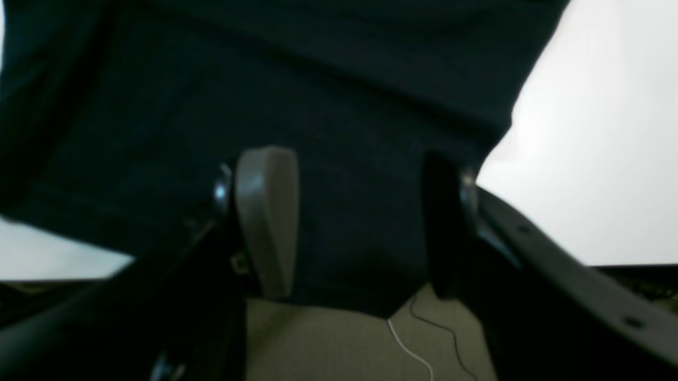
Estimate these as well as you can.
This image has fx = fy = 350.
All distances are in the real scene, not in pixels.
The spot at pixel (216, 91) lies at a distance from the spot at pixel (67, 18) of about 6.4 centimetres.
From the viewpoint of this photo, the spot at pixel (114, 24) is 15.1 centimetres away.
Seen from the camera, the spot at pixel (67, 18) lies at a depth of 14.9 centimetres.
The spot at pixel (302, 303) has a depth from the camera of 15.7 centimetres.
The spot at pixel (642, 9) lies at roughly 18.3 centimetres from the camera.
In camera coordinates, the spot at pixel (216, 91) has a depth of 15.5 centimetres.
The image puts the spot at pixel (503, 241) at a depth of 7.2 centimetres.
